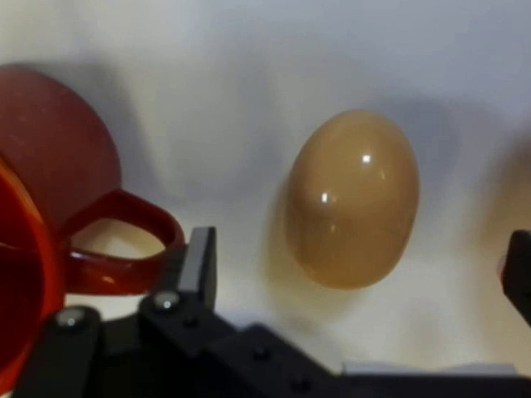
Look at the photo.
Compute the depth of the brown egg near (x=353, y=183) in camera coordinates.
16.7 cm
Set the gripper width for the brown egg near (x=353, y=183): how wide is it?
4.4 cm
